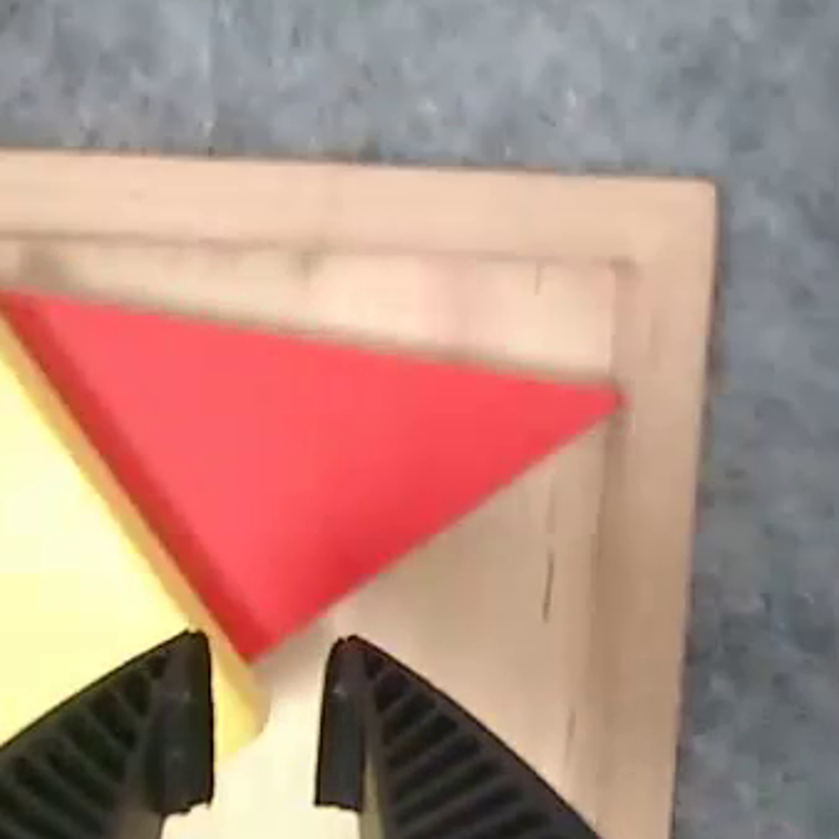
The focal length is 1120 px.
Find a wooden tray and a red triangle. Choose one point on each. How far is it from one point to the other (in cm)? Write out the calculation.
Wooden tray: at (544, 606), depth ≈ 15.6 cm
Red triangle: at (291, 462), depth ≈ 14.5 cm
Gap across the image ≈ 4.0 cm
Depth gap = 15.6 − 14.5 = 1.1 cm
Distance = √(gap across the image² + depth gap²) = √(4.0² + 1.1²) = 4.1 cm
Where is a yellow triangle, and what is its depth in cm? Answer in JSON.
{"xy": [33, 582], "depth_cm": 14.2}
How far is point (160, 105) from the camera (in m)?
0.150
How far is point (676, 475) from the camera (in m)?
0.146
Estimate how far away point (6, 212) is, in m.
0.142
